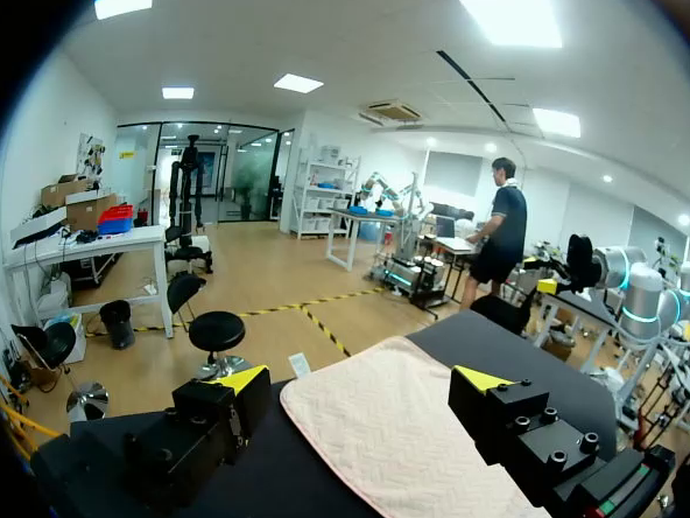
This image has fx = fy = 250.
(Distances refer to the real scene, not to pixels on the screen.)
<question>how far is it point <406, 222> to point <150, 326>
Answer in a sentence.</question>
<answer>Measured in 3D, the distance from point <406, 222> to point <150, 326> is 278 centimetres.</answer>
<question>Check which of point <415, 208> and point <402, 127> is farther from the camera. Answer in a sentence.</question>
<answer>Depth comparison of point <415, 208> and point <402, 127>: the farther is point <402, 127>.</answer>
<question>Please report the distance between the lens and point <261, 268>. Answer in a sentence.</question>
<answer>The depth of point <261, 268> is 273 centimetres.</answer>
<question>Depth ordering question: point <416, 319> in front of point <406, 222> relative to the camera? Write 1 for yes and 0 for no.</question>
<answer>1</answer>
<question>What is the depth value of point <150, 326>? Answer in a sentence.</question>
<answer>From the look of it, point <150, 326> is 137 centimetres from the camera.</answer>
<question>What distance is point <435, 103> from the camera at? Answer in a sentence.</question>
<answer>The range from the camera to point <435, 103> is 250 centimetres.</answer>
<question>I need the actual distance from point <402, 127> to point <416, 319>, not the on-screen one. Answer in a sentence.</question>
<answer>Taking depth into account, point <402, 127> and point <416, 319> are 327 centimetres apart.</answer>
